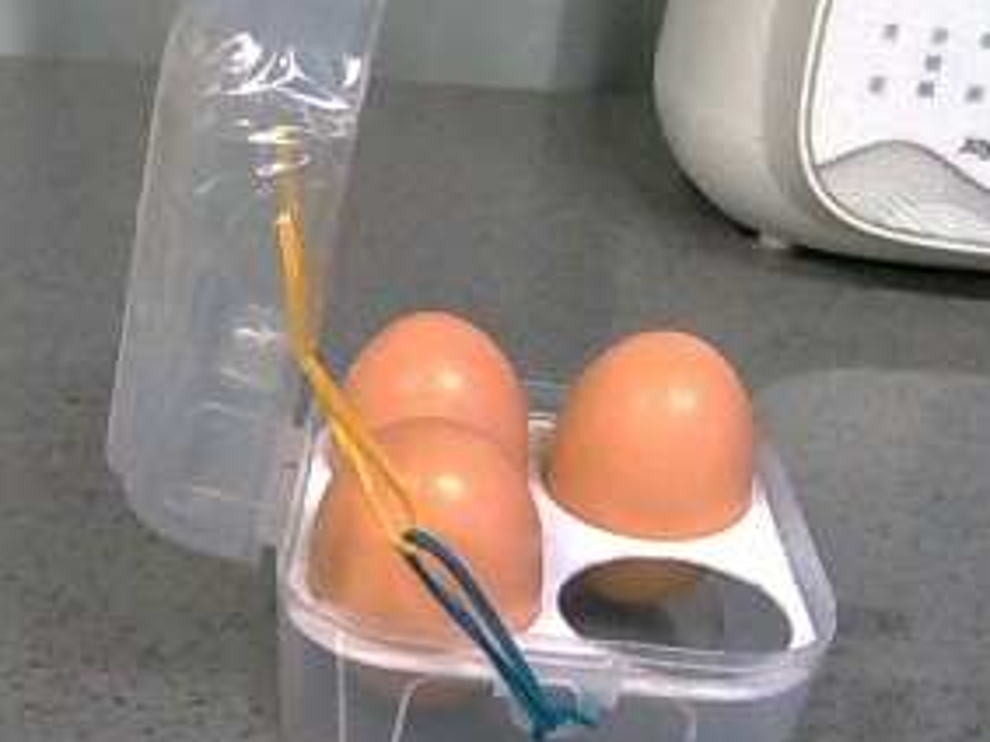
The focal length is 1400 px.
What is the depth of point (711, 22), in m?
0.488
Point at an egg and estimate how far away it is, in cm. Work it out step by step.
Location: (432, 365)
Edges: (357, 357), (523, 400)
Apparent size = √((523 − 357)² + (400 − 357)²) = 171 px
Real size ≈ 3.4 cm
Depth = focal length × real size / apparent size = 1400 × 3.4 / 171 = 27.8 cm
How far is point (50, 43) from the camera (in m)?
0.718
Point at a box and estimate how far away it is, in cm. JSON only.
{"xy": [690, 687], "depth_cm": 23.1}
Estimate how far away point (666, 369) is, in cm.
27.2
